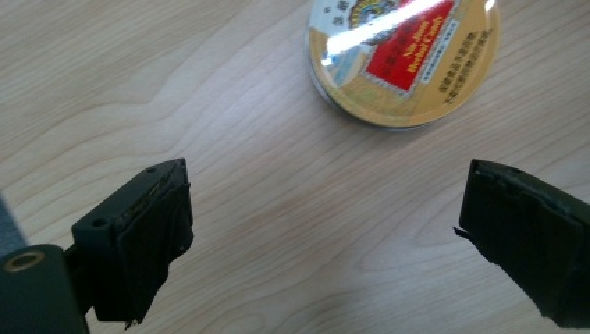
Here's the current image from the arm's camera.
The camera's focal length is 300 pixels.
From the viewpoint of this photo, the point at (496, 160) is 13.2 cm away.
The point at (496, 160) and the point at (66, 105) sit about 20.1 cm from each other.
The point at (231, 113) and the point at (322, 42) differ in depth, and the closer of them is the point at (322, 42).
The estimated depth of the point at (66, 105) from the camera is 14.4 cm.
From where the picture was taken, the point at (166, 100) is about 14.0 cm away.
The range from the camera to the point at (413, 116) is 11.1 cm.
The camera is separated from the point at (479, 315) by 13.8 cm.
